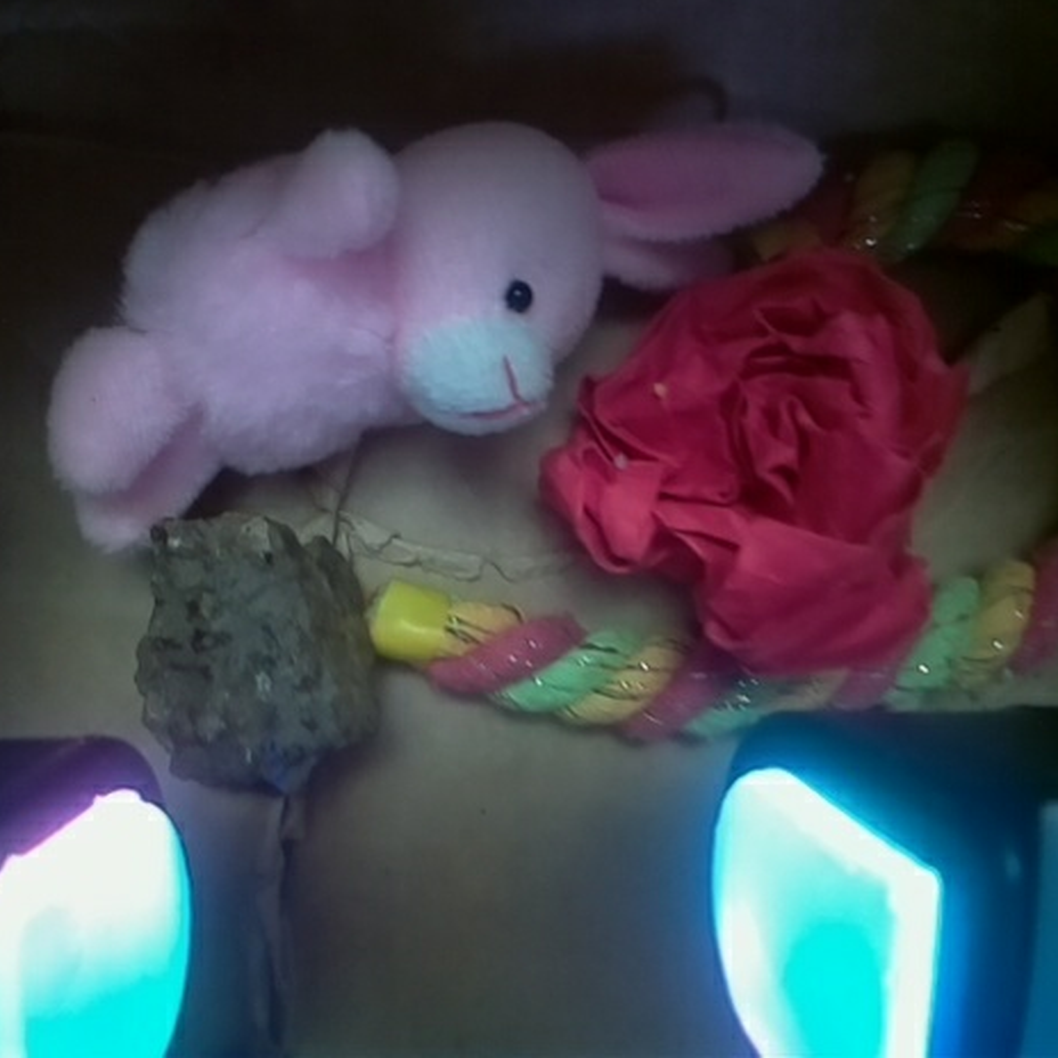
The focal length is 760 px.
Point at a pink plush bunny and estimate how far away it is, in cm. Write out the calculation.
Location: (343, 304)
Opposite edges: (51, 392), (820, 157)
Size in pixels = √((820 - 51)² + (392 - 157)²) = 804 px
Actual size ≈ 10.2 cm
Distance from the camera = focal length × actual size / size in pixels = 760 × 10.2 / 804 = 9.6 cm
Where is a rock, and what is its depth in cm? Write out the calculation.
Location: (256, 655)
Opposite edges: (257, 518), (257, 785)
Size in pixels = 785 - 518 = 267 px
Actual size ≈ 3.5 cm
Distance from the camera = focal length × actual size / size in pixels = 760 × 3.5 / 267 = 10.0 cm
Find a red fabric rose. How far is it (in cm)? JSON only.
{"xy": [767, 466], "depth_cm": 9.7}
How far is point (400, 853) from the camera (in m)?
0.13
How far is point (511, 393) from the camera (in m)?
0.09
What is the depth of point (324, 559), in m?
0.11
